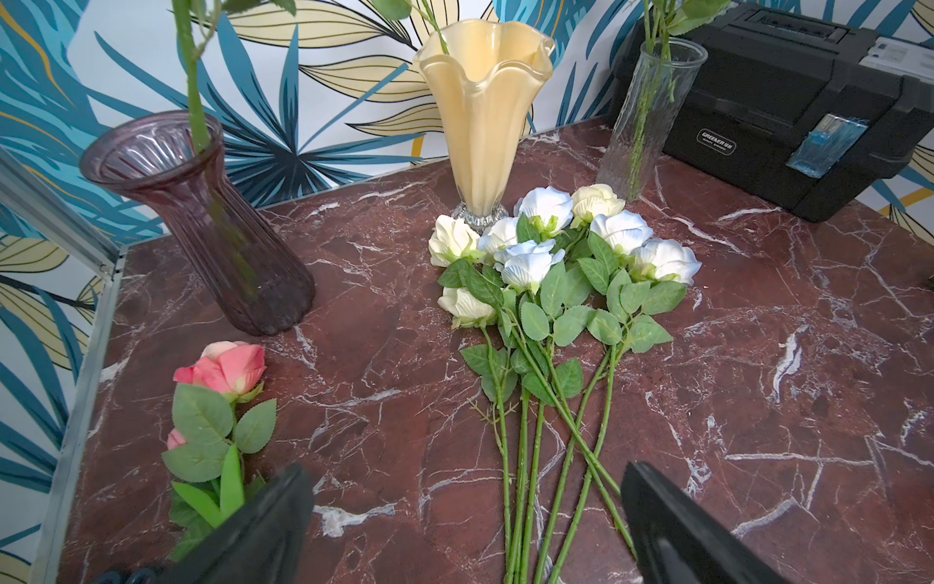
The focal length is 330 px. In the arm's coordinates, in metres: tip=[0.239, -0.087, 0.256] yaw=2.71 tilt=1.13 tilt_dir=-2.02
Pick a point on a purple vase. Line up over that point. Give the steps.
Purple vase: at (202, 217)
Spot straight below the gripper: (458, 536)
Offset right in the image ≈ -0.224 m
Offset up in the image ≈ 0.203 m
Image right, in the arm's axes = (cos(yaw), sin(yaw)) = (cos(2.71), sin(2.71)) = (-0.908, 0.418)
Image up, in the arm's axes = (-sin(yaw), cos(yaw)) = (-0.418, -0.908)
Move = offset right * image right + offset up * image up = -0.224 * (-0.908, 0.418) + 0.203 * (-0.418, -0.908) = (0.119, -0.278) m
New position = tip + move = (0.239, -0.087) + (0.119, -0.278) = (0.358, -0.365) m
Length of the move = sqrt(0.119^2 + (-0.278)^2) = 0.302 m
Already lined up (within 0.02 m)? 0.302 >= 0.02, so no
